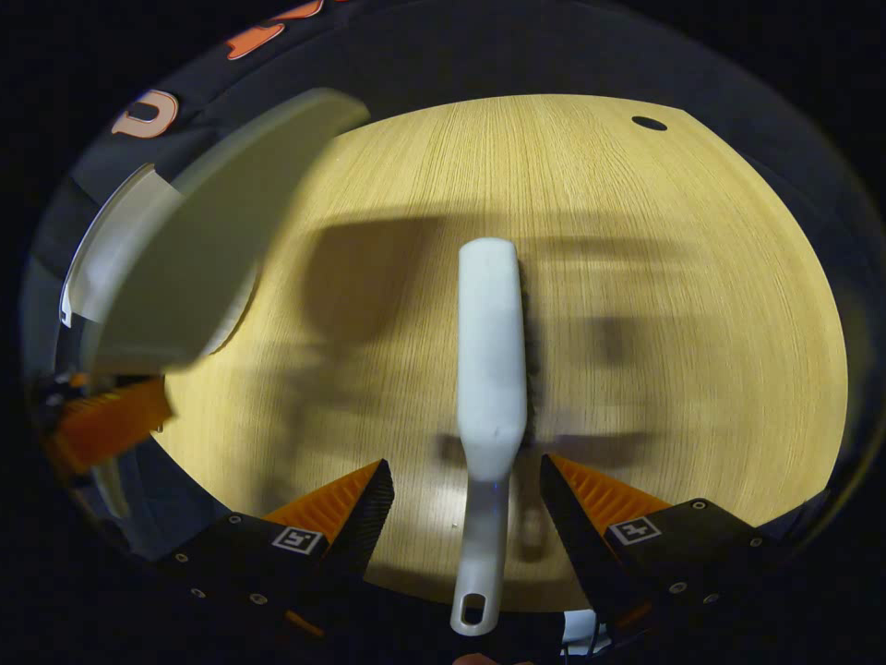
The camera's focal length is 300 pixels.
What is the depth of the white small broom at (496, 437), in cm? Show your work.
Real span ≈ 3.2 cm
Endpoints: (458, 436), (523, 438)
Apparent span = √((523 - 458)² + (438 - 436)²) = 65 px
Depth = focal length · real span / apparent span = 300 · 3.2 / 65 = 14.8 cm
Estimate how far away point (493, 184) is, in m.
0.238
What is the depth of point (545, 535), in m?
0.142
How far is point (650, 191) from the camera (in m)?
0.191
